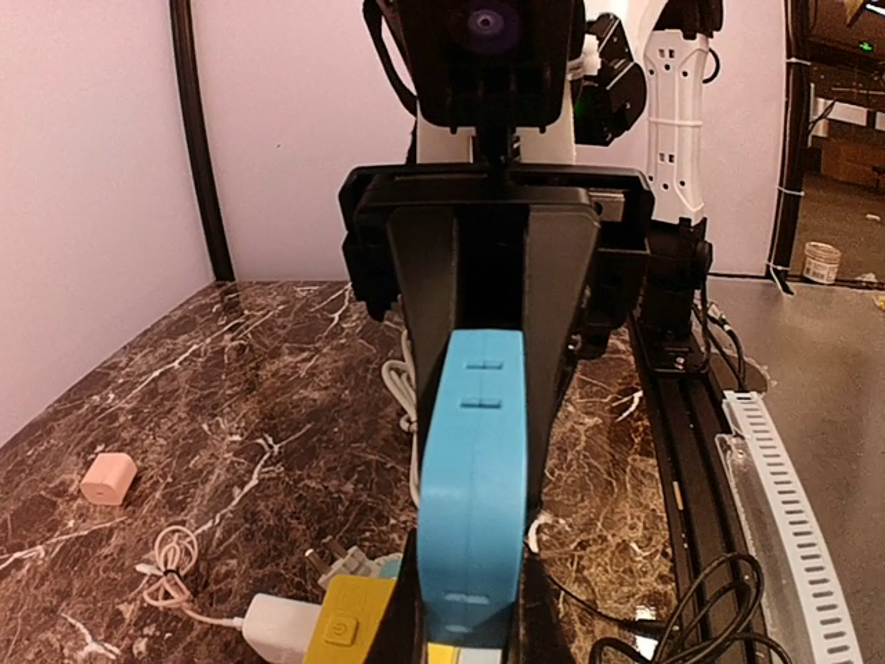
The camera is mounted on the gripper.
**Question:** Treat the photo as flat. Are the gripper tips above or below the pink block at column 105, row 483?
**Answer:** Below.

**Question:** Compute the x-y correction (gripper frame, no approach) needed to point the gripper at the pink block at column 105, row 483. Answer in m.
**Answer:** Left by 0.283m, down by 0.164m.

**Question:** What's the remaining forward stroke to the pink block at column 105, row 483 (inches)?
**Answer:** About 7.2in.

